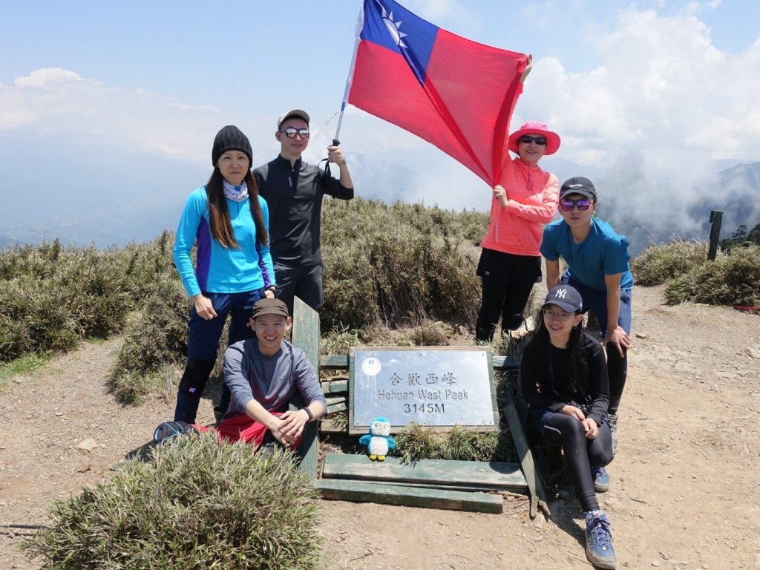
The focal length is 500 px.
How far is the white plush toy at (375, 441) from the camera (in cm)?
364.5
